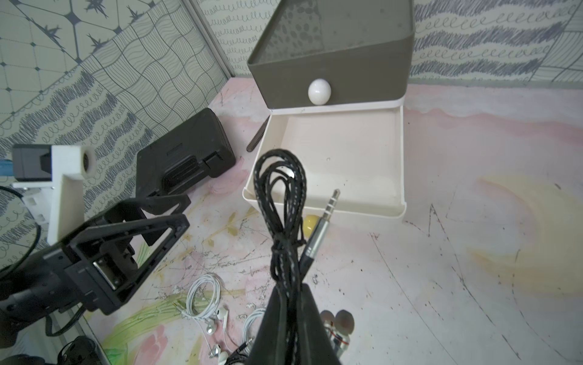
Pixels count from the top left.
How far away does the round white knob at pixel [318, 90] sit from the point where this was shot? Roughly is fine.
about 0.25m
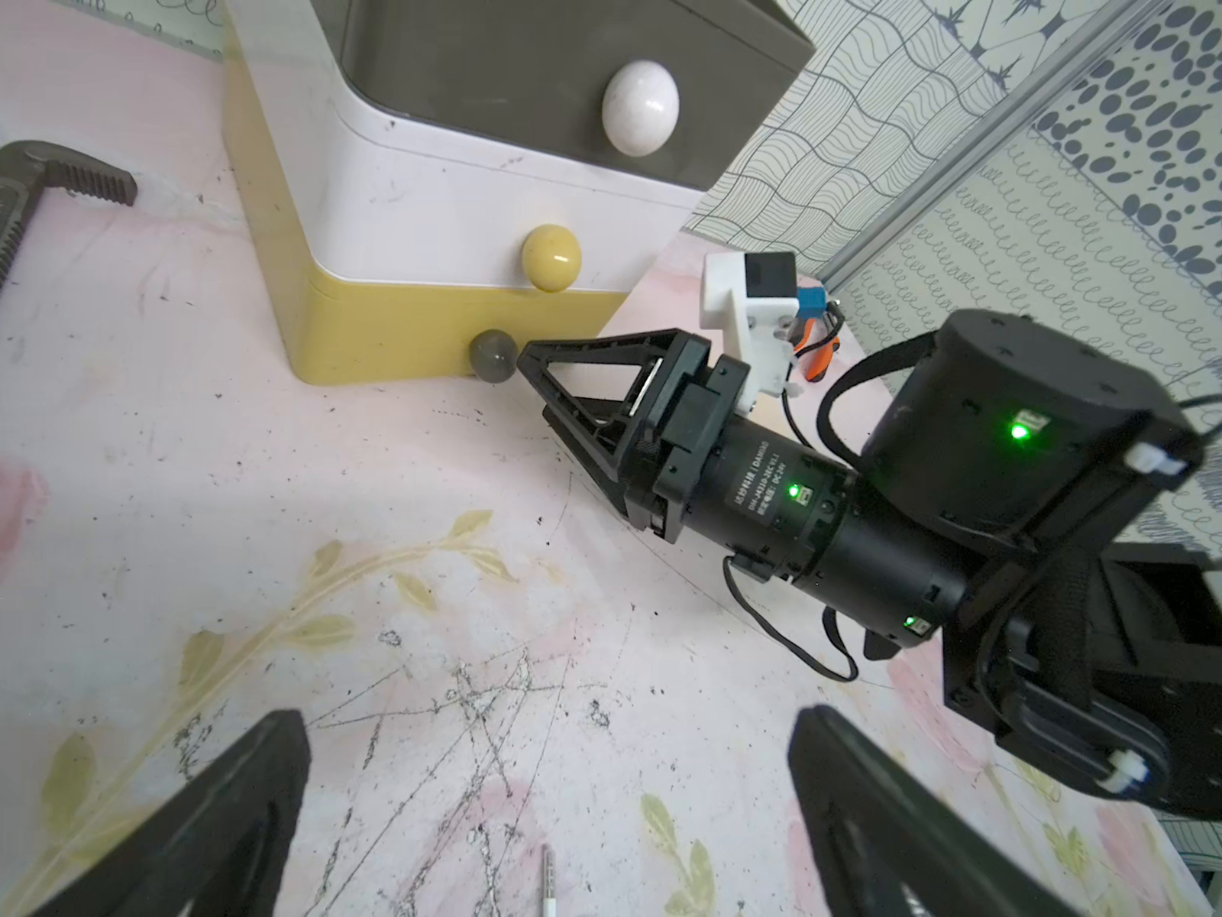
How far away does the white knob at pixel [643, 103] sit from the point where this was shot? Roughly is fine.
about 0.19m
